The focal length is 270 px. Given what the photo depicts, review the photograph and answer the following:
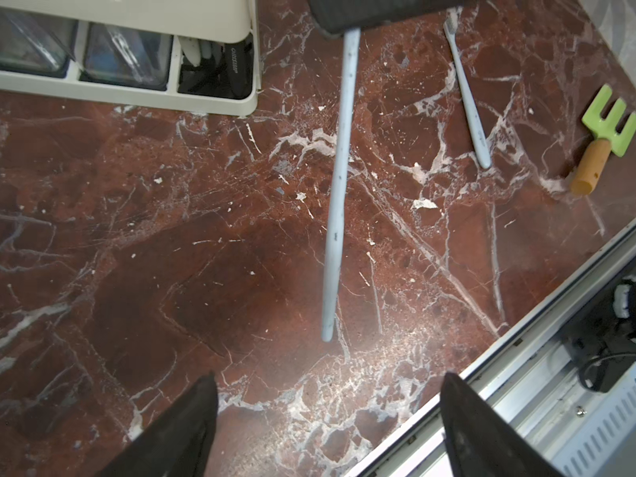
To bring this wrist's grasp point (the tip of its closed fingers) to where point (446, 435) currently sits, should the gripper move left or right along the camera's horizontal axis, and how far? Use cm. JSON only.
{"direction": "right", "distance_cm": 4.0}

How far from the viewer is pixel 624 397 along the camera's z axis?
0.911ft

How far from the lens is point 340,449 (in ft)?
0.75

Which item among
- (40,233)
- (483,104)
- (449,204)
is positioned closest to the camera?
(40,233)

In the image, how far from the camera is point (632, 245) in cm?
31.7

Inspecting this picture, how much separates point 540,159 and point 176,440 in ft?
1.39

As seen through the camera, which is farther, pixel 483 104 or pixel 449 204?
pixel 483 104

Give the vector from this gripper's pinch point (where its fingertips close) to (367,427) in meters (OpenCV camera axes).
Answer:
(0.041, 0.107, 0.141)

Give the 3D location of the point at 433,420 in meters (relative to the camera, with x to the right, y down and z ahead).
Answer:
(0.109, 0.160, 0.247)

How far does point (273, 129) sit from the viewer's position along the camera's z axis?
0.890ft

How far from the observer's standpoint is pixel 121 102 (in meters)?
0.25

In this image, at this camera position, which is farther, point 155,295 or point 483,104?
point 483,104

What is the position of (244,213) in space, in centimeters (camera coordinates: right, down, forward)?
(-6.8, -2.2, 25.2)

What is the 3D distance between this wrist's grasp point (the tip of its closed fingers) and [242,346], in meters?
0.16

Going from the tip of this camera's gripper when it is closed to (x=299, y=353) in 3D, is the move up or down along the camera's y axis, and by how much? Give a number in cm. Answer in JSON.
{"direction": "down", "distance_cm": 4.5}

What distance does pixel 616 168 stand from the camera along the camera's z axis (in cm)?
33.8

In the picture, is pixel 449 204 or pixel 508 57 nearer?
pixel 449 204

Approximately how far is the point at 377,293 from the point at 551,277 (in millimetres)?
211

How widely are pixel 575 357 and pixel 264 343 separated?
32.0 cm

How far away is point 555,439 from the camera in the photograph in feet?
0.84

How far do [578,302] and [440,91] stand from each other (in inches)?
10.89

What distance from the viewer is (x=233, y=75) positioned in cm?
23.7

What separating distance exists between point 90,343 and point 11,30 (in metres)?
0.24

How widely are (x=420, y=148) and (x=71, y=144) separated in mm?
334

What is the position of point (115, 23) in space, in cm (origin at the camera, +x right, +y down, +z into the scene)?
(-12.9, -12.8, 17.4)

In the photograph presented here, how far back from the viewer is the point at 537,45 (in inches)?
13.97

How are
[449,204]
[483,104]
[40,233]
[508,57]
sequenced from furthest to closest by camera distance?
1. [508,57]
2. [483,104]
3. [449,204]
4. [40,233]
